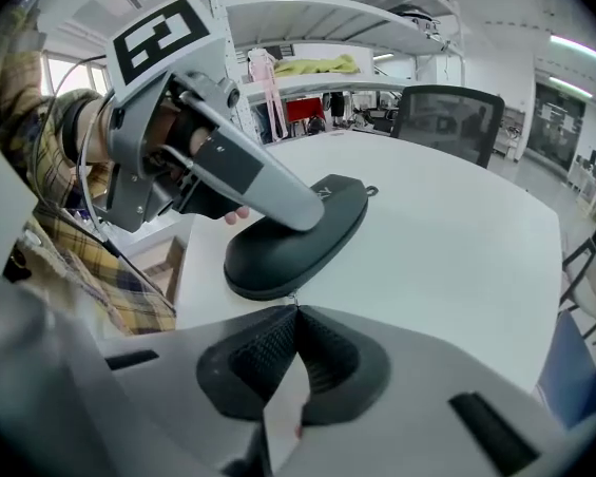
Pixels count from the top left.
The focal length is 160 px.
Prompt: Based on this photo, what's the distance between point 290,166 and point 237,208? (in millimetres)
Response: 261

Prompt: Identify the one closer to the camera: point 417,119 or point 319,229.
Response: point 319,229

Prompt: Say the depth of point 414,178. (in millimetres)
Response: 237

Prompt: How far into the scene is point 437,188, counting from the camera? (in millimetres)
Response: 207

Prompt: How far away from the viewer does point 290,166 sit? (in millimetres)
Response: 372

Prompt: Which of point 423,270 or point 237,208 is the shorter distance from the camera?
Response: point 423,270

Prompt: Point 414,178 from point 417,119, distance? (in millimetres)
Response: 625

